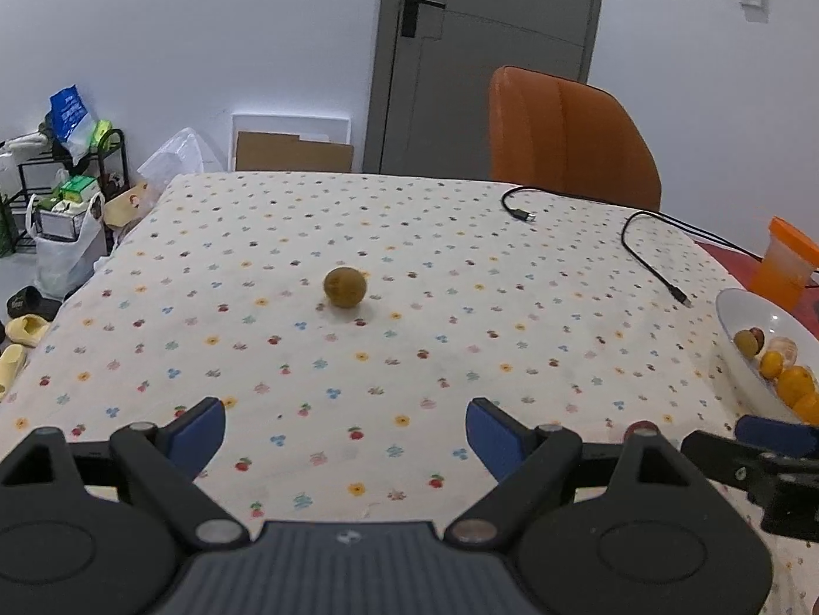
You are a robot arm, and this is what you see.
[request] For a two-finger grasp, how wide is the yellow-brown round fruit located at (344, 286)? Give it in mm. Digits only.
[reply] 28
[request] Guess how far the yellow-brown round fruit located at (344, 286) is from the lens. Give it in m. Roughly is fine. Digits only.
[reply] 0.28
